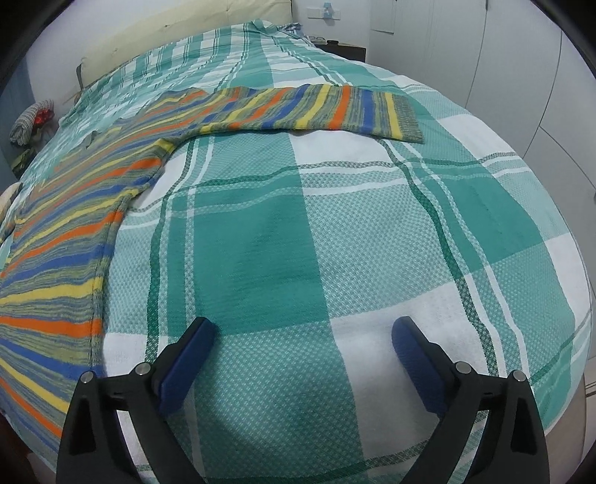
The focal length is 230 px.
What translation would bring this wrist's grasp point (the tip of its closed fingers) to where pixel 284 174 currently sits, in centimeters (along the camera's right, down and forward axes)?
(-1.2, -9.0, 1.8)

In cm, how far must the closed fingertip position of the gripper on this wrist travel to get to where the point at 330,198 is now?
7.2

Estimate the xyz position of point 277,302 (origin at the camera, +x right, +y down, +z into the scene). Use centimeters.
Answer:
(-1.1, 2.1, 10.1)

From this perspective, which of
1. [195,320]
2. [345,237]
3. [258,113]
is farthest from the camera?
[258,113]

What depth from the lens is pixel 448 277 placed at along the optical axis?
0.329 feet

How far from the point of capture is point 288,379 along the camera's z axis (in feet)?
0.269

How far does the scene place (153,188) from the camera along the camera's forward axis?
153 millimetres

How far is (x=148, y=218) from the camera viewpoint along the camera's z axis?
0.133 meters

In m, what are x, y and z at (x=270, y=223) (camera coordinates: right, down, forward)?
(-0.017, -0.017, 0.125)

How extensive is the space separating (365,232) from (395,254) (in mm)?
20

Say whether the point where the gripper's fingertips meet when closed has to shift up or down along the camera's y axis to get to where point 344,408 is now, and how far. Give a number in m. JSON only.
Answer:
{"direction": "down", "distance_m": 0.024}

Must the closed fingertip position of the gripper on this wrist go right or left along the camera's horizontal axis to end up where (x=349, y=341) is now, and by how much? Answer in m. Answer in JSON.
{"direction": "right", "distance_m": 0.019}

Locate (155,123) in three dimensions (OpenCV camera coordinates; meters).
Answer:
(-0.193, -0.174, 0.221)

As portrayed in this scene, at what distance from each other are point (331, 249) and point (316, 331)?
0.042 m

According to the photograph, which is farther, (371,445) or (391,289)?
(391,289)

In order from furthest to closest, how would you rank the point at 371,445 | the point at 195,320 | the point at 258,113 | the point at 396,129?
the point at 258,113
the point at 396,129
the point at 195,320
the point at 371,445

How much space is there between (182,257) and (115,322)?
0.056 metres

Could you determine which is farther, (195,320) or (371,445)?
(195,320)

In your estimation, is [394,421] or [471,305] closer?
[394,421]

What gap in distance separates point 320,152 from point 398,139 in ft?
0.244

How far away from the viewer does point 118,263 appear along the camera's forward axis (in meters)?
0.112

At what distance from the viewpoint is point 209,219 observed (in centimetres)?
13.0

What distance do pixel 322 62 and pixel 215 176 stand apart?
42.4 centimetres

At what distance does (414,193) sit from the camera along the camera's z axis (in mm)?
132

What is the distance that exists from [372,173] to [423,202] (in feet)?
0.129

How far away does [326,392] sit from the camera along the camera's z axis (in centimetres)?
7.8

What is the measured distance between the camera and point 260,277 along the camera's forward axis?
0.356 ft
